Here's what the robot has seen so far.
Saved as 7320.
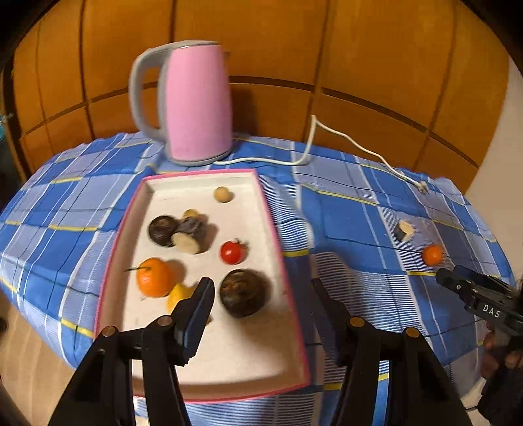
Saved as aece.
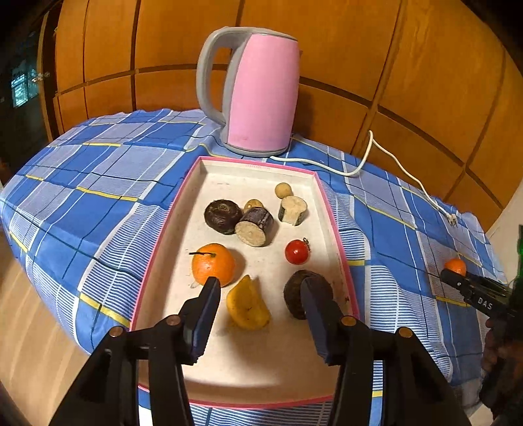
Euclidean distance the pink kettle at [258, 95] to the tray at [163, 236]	25.8 centimeters
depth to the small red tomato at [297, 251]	20.0 centimeters
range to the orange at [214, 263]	16.2 centimeters
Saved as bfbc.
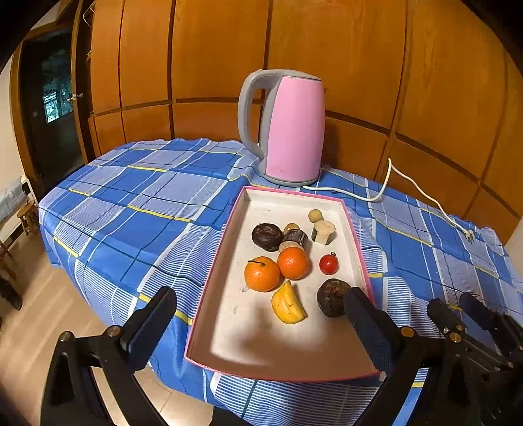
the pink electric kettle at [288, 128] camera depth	34.5 centimeters
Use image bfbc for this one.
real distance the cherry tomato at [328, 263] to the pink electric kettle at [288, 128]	25.8 centimeters
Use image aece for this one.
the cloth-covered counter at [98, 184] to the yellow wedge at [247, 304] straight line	32.1 centimeters
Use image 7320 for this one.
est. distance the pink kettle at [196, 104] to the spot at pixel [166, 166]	13.8 centimeters
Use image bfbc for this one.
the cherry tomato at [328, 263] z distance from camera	24.0 centimeters
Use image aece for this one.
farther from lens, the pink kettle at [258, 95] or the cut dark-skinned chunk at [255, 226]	The pink kettle
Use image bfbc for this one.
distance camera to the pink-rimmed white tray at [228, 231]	27.9 centimeters
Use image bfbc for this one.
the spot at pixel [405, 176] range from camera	40.5 centimeters
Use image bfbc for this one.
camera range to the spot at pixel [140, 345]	6.1 centimeters
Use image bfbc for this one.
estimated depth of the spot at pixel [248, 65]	44.6 centimeters
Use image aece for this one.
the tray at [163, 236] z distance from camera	18.3 centimeters
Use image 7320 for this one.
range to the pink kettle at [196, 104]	27.8 centimeters
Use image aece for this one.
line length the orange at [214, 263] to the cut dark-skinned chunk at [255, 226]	5.8 centimeters
